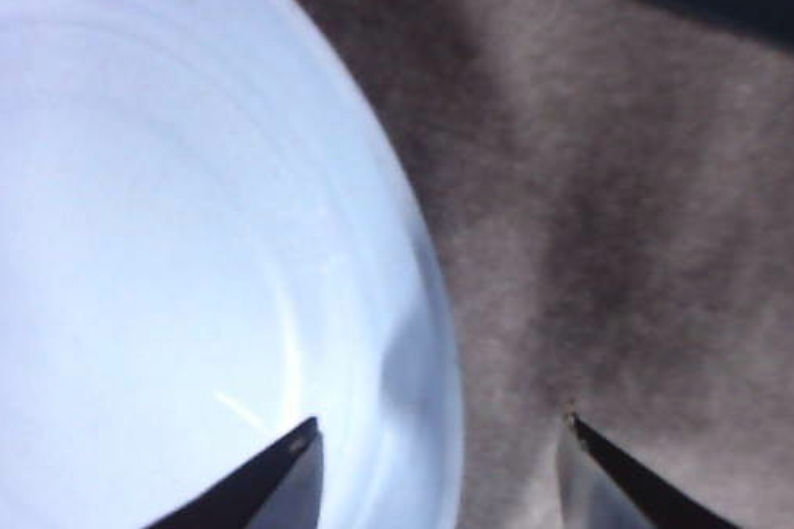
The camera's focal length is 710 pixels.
Prompt: The light blue plate near (113, 235), left or right of the fingertips, and how much?
Response: left 7 centimetres

Prompt: find the forward offset of the light blue plate near (113, 235) from the fingertips along the tool axis
Response: 4 centimetres

Prompt: Determine, in the wrist camera frame, whether the TCP must shift up or down to point straight at the light blue plate near (113, 235).
Response: up

